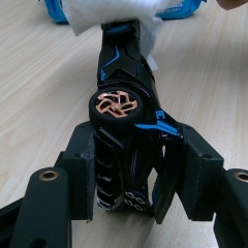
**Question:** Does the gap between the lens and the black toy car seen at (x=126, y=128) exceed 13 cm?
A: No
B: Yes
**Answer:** A

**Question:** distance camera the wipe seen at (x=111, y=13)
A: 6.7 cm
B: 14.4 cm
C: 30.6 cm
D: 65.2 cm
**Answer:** B

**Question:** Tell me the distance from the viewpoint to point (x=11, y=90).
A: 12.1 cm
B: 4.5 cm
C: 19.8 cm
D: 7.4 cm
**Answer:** C

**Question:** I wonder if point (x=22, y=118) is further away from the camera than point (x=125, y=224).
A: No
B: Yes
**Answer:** B

